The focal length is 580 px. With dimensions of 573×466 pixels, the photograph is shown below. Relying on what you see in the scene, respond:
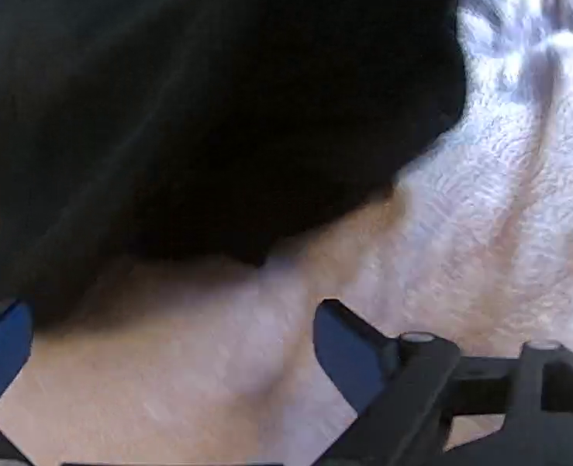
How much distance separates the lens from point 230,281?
0.23 meters

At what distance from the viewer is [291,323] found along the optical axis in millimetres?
211

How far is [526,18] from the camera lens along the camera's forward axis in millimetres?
227

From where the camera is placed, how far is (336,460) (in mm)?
68

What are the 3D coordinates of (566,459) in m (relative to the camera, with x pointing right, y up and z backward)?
(0.038, -0.030, -0.065)

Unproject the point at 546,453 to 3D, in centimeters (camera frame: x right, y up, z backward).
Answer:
(3.5, -2.9, -6.7)

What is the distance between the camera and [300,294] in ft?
0.70

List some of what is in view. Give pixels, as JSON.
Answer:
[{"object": "black garment", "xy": [223, 46]}]

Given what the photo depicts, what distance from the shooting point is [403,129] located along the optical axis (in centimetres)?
20.5

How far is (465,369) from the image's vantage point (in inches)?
3.77

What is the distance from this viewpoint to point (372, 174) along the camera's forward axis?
0.680ft
